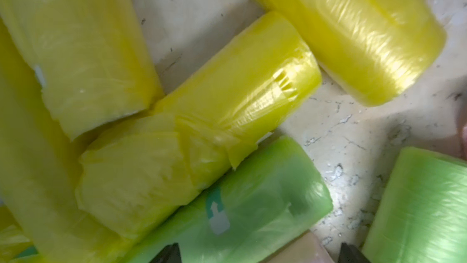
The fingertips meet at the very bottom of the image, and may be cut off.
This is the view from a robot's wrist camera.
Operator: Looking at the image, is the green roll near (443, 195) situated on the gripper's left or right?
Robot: Right, as far as I can tell.
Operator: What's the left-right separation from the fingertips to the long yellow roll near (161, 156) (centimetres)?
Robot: Looks like 4.7 centimetres to the left.
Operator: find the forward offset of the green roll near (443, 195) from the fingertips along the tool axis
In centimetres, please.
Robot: 2.0 centimetres in the pointing direction.
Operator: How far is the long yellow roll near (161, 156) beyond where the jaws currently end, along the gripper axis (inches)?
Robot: 0.8 inches from the fingertips.
